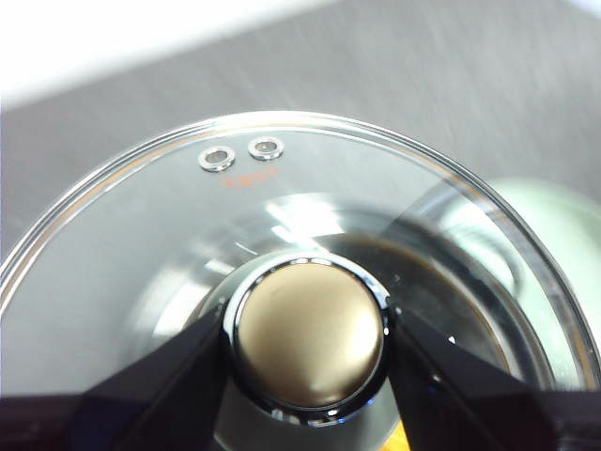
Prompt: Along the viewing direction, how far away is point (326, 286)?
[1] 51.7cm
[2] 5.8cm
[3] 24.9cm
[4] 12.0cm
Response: [4]

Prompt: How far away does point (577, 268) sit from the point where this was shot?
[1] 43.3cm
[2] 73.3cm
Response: [1]

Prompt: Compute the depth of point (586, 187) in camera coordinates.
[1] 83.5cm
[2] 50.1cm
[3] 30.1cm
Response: [2]

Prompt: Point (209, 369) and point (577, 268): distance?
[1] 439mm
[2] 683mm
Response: [1]

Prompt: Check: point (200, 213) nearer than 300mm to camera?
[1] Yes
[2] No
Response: [1]

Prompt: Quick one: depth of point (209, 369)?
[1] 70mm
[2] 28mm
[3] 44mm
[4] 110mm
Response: [4]

